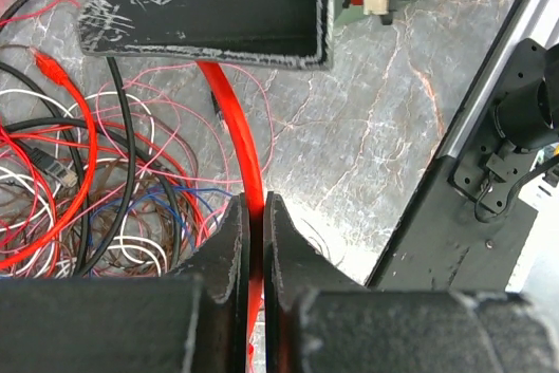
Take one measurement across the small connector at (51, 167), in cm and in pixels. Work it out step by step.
Physical span: about 4.5 cm
Endpoints: (29, 151), (75, 184)
Apparent span = sqrt((75 - 29)^2 + (184 - 151)^2) = 57 px
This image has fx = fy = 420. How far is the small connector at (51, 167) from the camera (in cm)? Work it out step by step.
Distance = focal length * physical span / apparent span = 420 * 4.5 / 57 = 33.2 cm
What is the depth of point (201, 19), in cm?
11.4
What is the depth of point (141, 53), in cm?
12.3
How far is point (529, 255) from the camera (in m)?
0.408
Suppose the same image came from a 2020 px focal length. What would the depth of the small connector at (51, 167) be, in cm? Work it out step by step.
Distance = focal length * physical span / apparent span = 2020 * 4.5 / 57 = 159.5 cm
